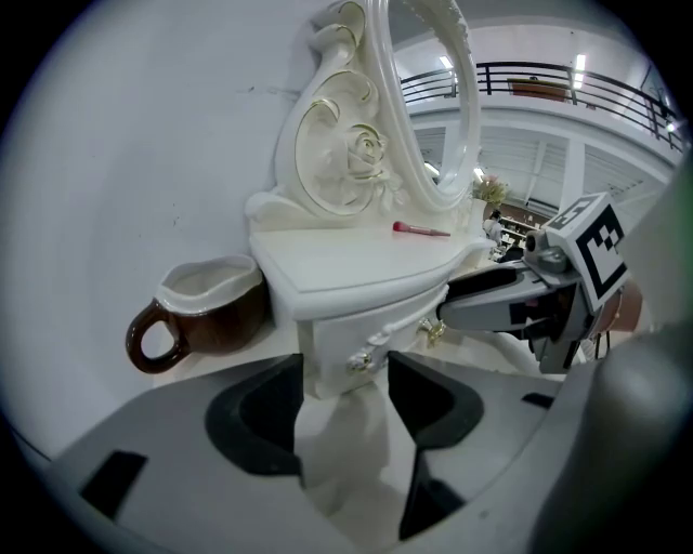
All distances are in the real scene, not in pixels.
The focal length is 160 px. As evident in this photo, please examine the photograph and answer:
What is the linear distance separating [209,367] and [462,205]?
0.666 m

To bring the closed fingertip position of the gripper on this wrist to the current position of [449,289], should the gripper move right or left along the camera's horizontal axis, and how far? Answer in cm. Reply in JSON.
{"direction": "right", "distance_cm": 12.4}

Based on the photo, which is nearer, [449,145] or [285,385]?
[285,385]

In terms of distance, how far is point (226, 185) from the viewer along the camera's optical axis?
130 millimetres

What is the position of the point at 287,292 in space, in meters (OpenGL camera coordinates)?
(-0.025, -0.006, -0.065)

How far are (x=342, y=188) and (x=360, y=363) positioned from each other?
7.16 inches

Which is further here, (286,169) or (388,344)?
(286,169)

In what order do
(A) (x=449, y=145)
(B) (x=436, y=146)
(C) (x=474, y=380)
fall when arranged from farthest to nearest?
(B) (x=436, y=146) → (A) (x=449, y=145) → (C) (x=474, y=380)

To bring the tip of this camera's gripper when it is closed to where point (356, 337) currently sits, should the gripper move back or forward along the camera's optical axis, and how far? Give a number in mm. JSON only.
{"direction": "back", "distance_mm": 22}

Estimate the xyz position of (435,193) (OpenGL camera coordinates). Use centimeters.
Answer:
(17.9, 17.1, -28.4)

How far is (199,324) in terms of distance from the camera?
90 mm

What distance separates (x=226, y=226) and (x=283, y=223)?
0.063 meters

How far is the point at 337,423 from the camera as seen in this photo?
86 mm

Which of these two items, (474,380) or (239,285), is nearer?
(474,380)

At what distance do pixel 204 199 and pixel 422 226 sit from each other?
0.368 metres

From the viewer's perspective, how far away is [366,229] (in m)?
0.219

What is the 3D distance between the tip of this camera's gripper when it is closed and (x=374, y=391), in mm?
38

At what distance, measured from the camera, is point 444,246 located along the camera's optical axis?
0.554ft

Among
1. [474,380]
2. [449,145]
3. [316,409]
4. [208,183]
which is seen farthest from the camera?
[449,145]

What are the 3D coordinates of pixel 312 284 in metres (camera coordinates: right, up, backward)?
(-0.015, -0.003, -0.068)

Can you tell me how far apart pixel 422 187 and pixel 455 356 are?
0.270 meters

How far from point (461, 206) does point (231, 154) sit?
583mm

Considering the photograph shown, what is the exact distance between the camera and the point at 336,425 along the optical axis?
0.085 meters

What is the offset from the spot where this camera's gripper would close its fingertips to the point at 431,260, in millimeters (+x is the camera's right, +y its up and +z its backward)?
(62, 68, -16)

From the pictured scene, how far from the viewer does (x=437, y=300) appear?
132 mm

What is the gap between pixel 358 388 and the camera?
0.362 feet

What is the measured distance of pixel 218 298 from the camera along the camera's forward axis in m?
0.094
